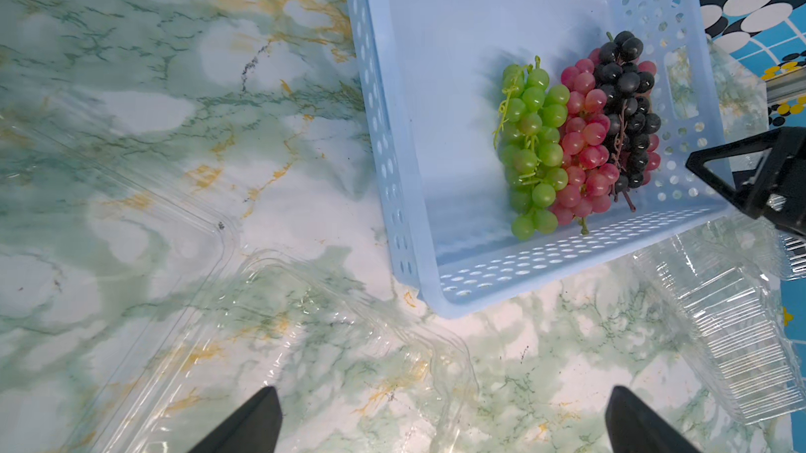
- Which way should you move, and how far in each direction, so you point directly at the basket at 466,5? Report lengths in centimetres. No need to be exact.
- 3 cm to the right, 11 cm up
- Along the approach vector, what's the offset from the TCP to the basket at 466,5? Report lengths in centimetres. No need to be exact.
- ~27 cm
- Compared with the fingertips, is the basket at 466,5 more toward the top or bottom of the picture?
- top
